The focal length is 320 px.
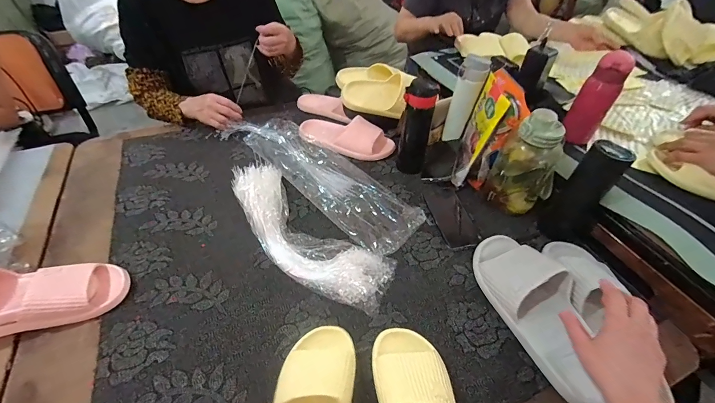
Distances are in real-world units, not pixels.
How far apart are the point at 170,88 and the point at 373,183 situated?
2.161 ft

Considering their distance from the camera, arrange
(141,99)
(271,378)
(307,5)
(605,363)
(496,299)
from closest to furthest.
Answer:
(605,363) → (271,378) → (496,299) → (141,99) → (307,5)

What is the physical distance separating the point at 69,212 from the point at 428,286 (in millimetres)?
745

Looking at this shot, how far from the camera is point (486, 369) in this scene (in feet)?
1.549

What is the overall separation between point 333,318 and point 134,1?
0.896 metres

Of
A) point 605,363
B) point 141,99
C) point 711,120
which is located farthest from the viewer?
point 141,99

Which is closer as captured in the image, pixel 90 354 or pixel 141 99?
pixel 90 354

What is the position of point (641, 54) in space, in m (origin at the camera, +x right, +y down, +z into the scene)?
(0.915, -0.474, 1.036)

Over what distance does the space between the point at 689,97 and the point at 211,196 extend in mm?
1225

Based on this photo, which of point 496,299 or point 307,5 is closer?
point 496,299

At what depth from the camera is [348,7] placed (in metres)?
2.018

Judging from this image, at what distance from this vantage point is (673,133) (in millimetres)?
698

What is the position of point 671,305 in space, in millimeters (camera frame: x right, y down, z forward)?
(524, 173, 536)

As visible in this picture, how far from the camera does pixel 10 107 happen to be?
968 millimetres

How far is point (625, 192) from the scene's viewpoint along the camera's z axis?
23.19 inches

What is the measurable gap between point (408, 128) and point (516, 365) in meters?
0.488

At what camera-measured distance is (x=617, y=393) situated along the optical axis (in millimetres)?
354

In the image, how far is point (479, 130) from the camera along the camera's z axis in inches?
27.32

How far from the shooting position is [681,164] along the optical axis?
1.986 feet

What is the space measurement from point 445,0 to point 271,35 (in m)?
0.728

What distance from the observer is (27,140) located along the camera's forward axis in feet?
3.365

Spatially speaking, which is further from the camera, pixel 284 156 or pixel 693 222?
pixel 284 156

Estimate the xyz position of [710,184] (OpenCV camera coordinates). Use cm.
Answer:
(63.3, -3.1, 57.5)
